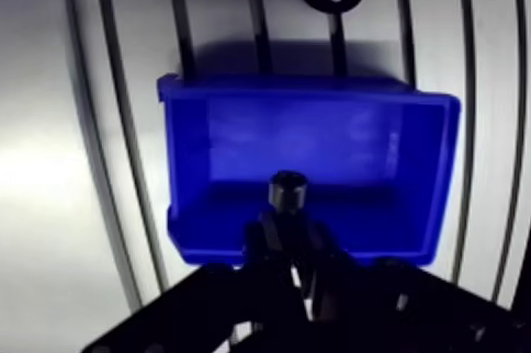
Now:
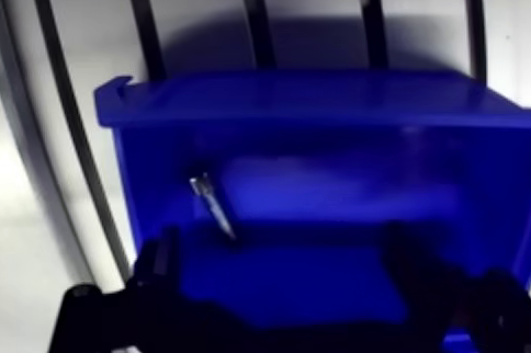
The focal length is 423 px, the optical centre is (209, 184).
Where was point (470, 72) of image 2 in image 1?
[404, 79]
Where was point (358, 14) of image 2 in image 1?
[327, 39]
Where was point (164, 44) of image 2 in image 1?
[196, 55]
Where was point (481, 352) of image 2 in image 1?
on the gripper
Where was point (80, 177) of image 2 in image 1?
[123, 149]
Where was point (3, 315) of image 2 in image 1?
[36, 272]
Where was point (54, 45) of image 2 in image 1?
[112, 50]
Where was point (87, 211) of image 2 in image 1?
[125, 176]
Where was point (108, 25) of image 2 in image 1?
[157, 38]
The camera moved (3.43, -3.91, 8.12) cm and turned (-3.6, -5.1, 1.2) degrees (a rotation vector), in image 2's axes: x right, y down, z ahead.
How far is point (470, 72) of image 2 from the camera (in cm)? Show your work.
Match in image 1: (404, 79)
Lens distortion: too large to triangulate
Depth by eye ≈ 16.2 cm
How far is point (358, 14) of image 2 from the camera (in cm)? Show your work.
Match in image 1: (327, 39)
Lens distortion: too large to triangulate
Depth by eye ≈ 16.1 cm
